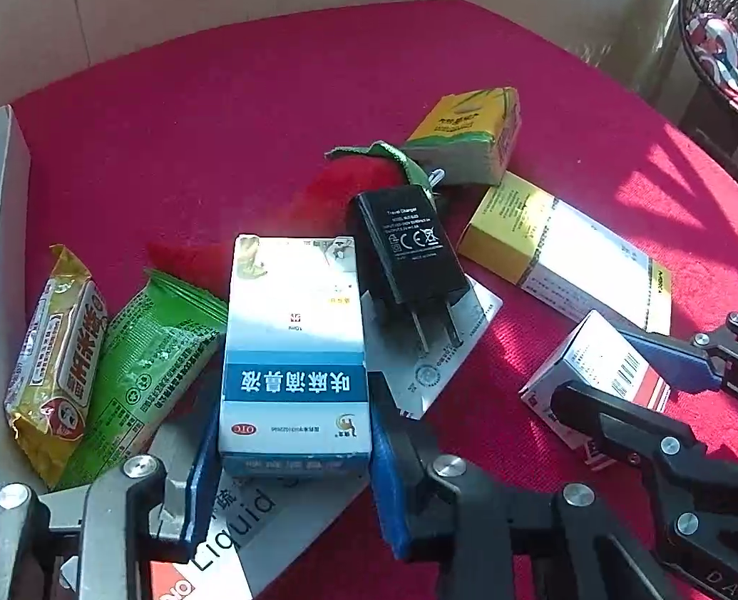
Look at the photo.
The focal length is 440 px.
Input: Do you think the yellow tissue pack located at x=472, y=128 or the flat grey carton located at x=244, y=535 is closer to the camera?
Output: The flat grey carton
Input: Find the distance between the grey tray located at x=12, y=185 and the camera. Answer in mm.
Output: Around 159 mm
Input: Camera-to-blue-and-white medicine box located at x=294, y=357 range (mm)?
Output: Around 109 mm
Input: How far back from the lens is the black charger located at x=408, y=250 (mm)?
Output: Around 144 mm
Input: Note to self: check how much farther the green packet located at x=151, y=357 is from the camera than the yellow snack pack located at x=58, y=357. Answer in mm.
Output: Around 24 mm
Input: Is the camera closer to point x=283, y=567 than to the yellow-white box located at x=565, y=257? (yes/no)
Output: Yes
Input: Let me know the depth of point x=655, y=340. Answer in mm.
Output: Around 159 mm
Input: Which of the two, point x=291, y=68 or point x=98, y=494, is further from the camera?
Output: Point x=291, y=68
